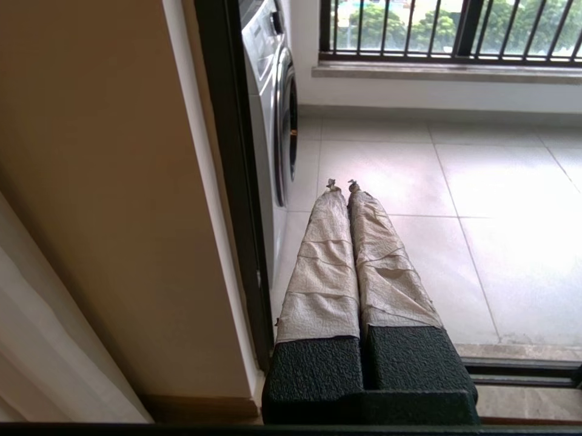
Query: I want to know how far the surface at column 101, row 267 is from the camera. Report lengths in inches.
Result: 26.5 in
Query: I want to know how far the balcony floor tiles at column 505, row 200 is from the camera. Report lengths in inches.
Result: 67.2 in
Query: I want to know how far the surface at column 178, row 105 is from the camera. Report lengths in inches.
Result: 18.4 in
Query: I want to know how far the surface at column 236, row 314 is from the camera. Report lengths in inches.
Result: 30.8 in
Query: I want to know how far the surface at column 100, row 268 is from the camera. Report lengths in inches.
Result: 26.5 in
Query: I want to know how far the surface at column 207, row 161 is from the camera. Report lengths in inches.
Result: 22.4 in
